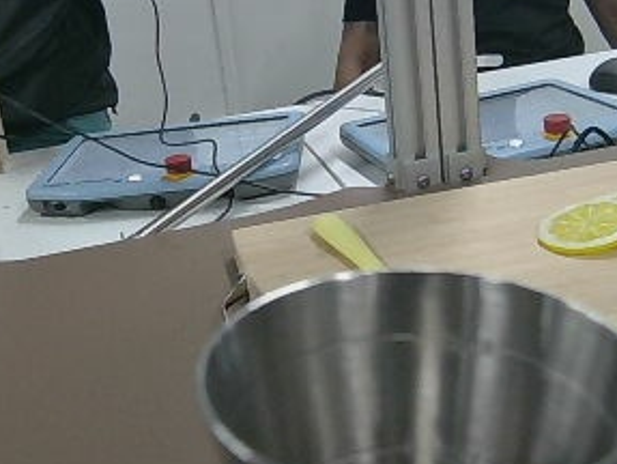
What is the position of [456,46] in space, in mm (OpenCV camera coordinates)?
(102, -128, 681)

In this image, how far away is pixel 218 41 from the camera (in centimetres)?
259.5

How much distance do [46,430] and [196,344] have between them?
0.10 meters

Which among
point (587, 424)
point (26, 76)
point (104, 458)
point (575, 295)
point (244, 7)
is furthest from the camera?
point (244, 7)

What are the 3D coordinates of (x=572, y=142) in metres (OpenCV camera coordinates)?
(0.272, -0.092, 1.022)

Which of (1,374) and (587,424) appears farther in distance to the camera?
(1,374)

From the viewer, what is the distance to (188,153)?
1.12 metres

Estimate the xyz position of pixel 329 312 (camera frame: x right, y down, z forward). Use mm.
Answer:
(3, 12, 157)

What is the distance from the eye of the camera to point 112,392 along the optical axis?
50.9 centimetres

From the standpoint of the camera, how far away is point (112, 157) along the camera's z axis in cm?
116.4

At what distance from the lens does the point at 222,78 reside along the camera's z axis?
8.638ft

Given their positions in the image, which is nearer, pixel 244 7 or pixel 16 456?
pixel 16 456

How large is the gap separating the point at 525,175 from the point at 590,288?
0.695 ft

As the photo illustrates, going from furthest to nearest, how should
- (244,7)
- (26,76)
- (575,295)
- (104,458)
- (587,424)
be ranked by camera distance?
(244,7) > (26,76) > (575,295) > (104,458) > (587,424)

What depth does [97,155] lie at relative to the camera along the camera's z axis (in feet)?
3.85

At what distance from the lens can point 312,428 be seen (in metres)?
0.16

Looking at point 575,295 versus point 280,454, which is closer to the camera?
point 280,454

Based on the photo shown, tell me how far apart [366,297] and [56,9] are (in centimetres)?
148.3

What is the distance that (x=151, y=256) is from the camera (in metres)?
0.67

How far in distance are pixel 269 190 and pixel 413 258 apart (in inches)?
19.78

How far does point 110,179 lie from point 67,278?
45.1 cm

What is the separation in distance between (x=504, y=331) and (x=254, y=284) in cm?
41.5

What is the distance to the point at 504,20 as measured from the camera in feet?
6.04
